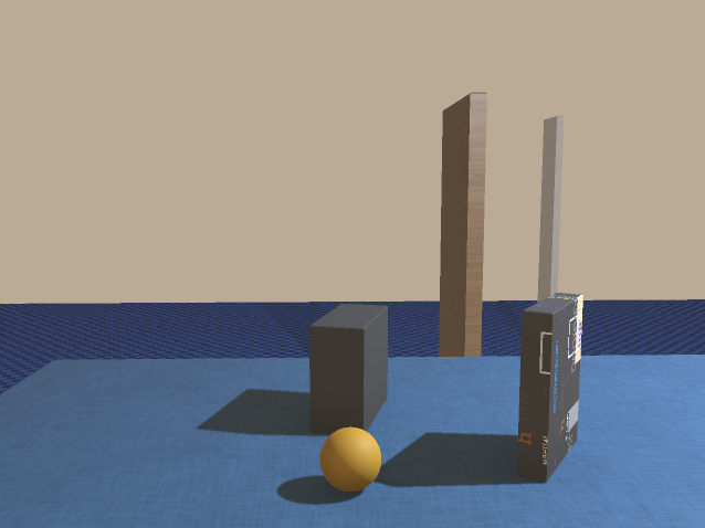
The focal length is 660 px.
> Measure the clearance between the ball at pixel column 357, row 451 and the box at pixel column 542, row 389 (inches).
3.7 inches
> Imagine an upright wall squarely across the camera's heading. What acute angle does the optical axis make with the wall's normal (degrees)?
7°
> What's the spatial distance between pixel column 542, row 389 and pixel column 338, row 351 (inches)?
6.2 inches
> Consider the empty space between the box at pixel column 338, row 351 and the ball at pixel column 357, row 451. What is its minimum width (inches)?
2.6 inches
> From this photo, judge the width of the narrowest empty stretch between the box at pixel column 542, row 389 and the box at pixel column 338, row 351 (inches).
4.8 inches
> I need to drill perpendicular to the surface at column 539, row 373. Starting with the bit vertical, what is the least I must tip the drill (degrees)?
90°
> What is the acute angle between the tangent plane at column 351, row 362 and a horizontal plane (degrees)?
90°
